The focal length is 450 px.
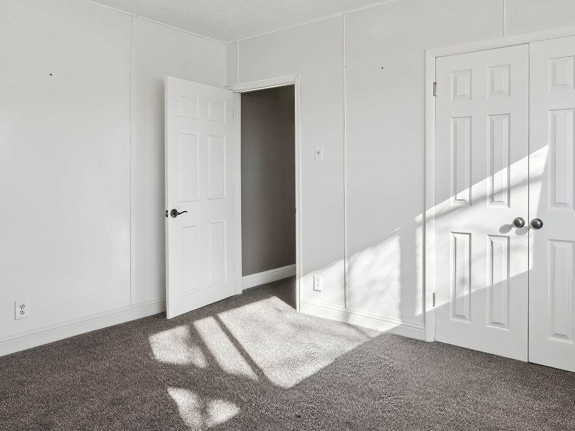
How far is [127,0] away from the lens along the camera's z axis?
3.51 meters

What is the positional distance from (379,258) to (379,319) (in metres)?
0.48

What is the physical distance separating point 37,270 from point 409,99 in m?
2.98

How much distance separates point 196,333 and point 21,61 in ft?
7.62

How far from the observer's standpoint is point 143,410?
2.45 metres

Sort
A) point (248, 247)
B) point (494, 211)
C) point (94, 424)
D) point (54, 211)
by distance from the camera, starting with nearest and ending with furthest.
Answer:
point (94, 424) → point (494, 211) → point (54, 211) → point (248, 247)

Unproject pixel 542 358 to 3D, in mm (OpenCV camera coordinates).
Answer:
(1624, 905, 2793)

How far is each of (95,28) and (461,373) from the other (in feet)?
12.0

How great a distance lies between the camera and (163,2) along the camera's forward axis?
3.52 metres

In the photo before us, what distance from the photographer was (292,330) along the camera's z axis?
360 cm

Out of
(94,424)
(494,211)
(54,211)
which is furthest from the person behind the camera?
(54,211)

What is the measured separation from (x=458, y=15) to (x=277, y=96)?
8.80ft

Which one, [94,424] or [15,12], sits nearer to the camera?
[94,424]

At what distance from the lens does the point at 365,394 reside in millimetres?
2540

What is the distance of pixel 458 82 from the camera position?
3.04 meters

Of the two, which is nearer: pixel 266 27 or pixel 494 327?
pixel 494 327

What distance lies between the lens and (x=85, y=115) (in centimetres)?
360

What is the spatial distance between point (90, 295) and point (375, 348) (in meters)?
2.25

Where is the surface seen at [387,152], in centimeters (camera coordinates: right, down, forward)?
(78, -49, 343)

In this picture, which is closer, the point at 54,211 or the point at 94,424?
the point at 94,424

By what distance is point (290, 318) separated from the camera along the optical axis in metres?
3.91

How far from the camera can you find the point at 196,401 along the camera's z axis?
2523 millimetres

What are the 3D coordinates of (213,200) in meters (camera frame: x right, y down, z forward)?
(-0.69, -0.15, 4.33)
